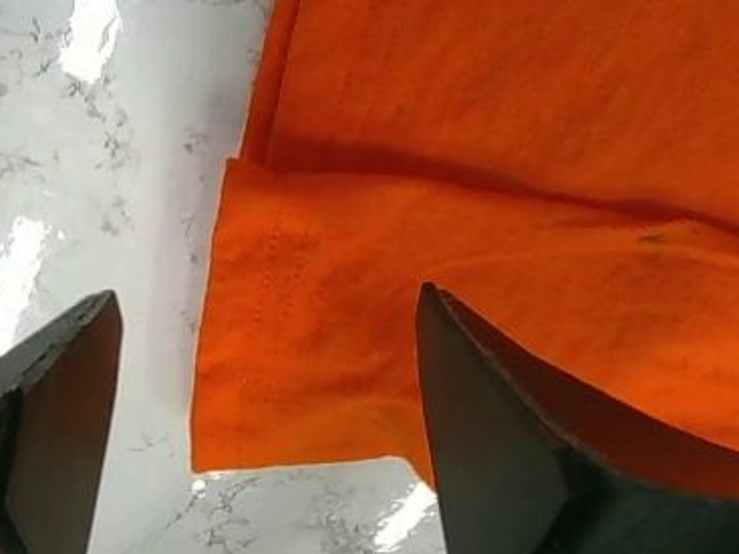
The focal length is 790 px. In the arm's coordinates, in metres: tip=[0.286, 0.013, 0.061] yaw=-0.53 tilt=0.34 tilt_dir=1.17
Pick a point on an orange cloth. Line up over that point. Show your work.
Orange cloth: pixel (580, 83)
Spot straight below the gripper: (273, 206)
Offset right in the picture: about 0.067 m
Offset up in the picture: about 0.028 m
Picture right, in the arm's axes = (cos(yaw), sin(yaw)) = (cos(-0.53), sin(-0.53)) = (0.863, -0.506)
Picture up, in the arm's axes = (-sin(yaw), cos(yaw)) = (0.506, 0.863)
Move = offset right * picture right + offset up * picture up = 0.067 * (0.863, -0.506) + 0.028 * (0.506, 0.863) = (0.072, -0.010) m
Target = tip + move = (0.286, 0.013) + (0.072, -0.010) = (0.358, 0.003) m
Distance to move = sqrt(0.072^2 + (-0.010)^2) = 0.073 m
Lined up already (within 0.02 m)? 0.073 >= 0.02, so no
